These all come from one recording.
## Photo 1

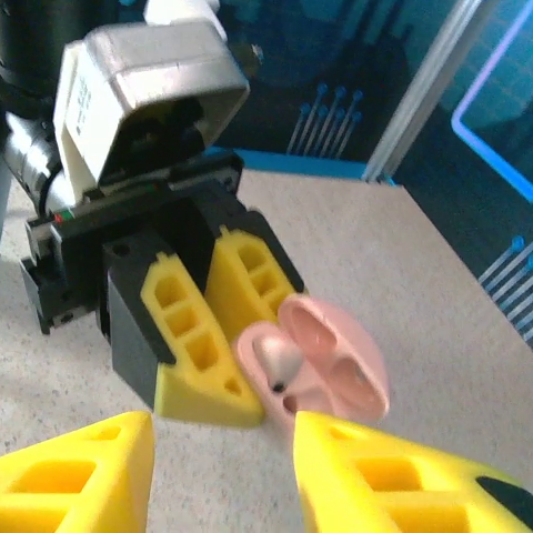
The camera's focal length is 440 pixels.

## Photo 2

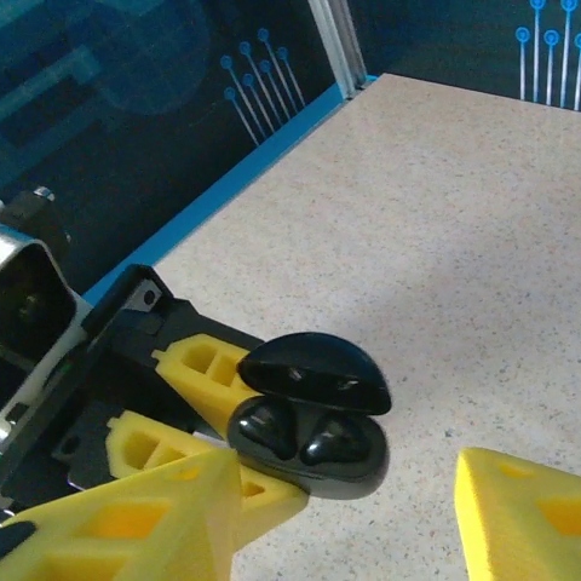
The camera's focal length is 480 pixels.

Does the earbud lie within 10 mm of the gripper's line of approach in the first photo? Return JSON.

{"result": false}

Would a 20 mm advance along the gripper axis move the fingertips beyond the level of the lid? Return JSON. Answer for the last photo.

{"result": false}

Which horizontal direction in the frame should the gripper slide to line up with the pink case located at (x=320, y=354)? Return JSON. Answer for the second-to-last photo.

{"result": "right"}

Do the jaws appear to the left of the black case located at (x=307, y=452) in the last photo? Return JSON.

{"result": false}

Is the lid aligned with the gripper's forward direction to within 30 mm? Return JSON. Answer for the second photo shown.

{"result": true}

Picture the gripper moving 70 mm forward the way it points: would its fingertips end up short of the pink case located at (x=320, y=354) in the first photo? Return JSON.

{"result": false}

